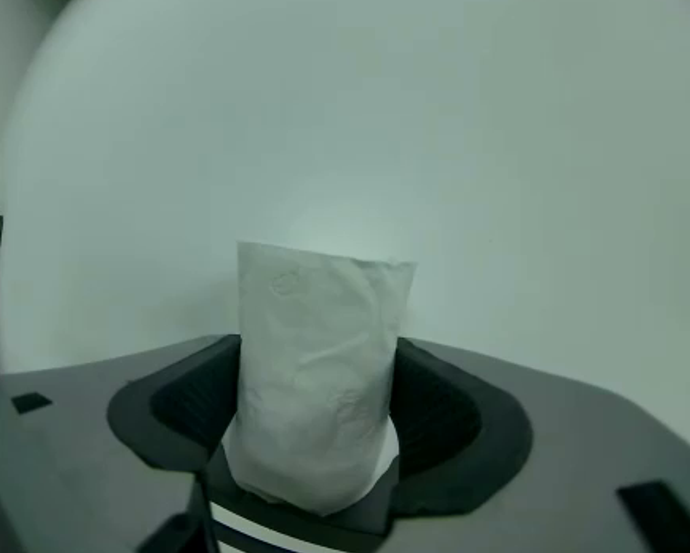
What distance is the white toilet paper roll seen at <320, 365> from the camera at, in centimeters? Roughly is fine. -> 8
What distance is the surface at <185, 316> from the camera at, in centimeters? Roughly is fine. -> 19
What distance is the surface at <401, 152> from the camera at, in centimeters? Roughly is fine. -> 16
